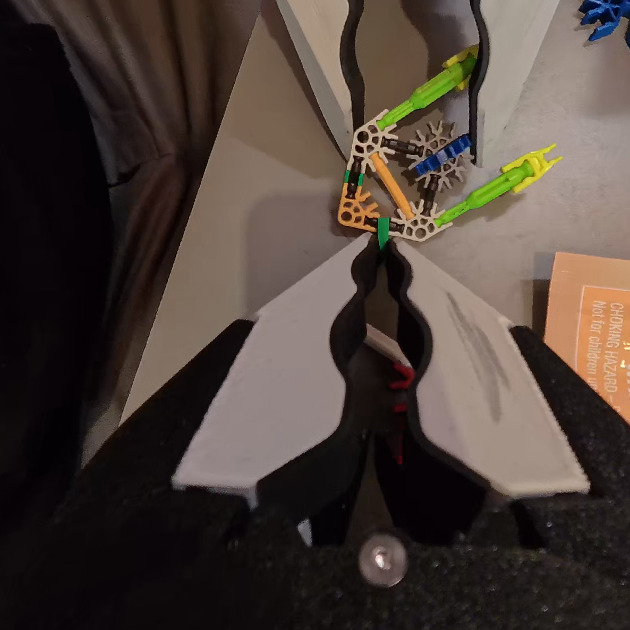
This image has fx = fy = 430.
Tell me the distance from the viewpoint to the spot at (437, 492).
0.072 m
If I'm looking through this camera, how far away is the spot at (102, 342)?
0.234 m
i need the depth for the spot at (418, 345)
0.100 m
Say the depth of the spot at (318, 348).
0.090 m
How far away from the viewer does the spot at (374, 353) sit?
0.148 m
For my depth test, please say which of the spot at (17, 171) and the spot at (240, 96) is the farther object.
the spot at (17, 171)
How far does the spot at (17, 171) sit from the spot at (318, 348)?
0.162 m
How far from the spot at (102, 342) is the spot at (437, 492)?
0.204 m
